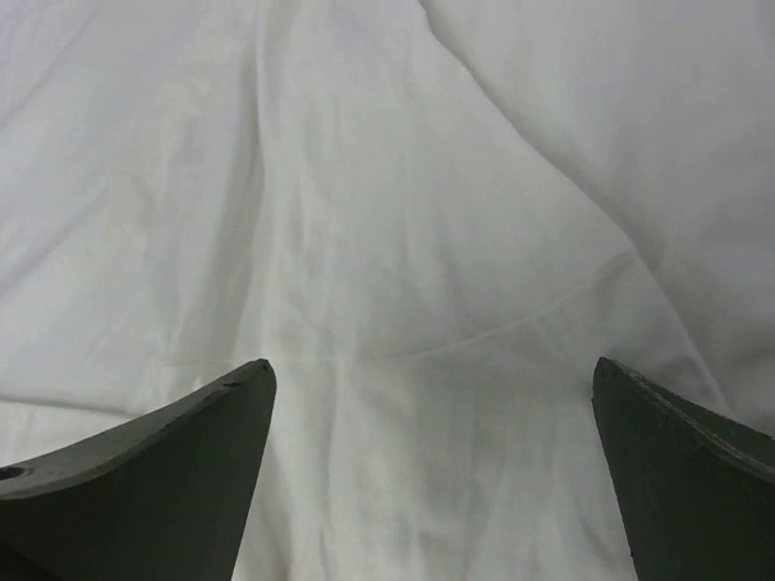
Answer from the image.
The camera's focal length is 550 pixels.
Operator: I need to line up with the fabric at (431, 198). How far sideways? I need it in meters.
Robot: 0.001 m left.
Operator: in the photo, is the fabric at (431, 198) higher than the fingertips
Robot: Yep.
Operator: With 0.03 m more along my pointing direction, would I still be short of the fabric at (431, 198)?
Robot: yep
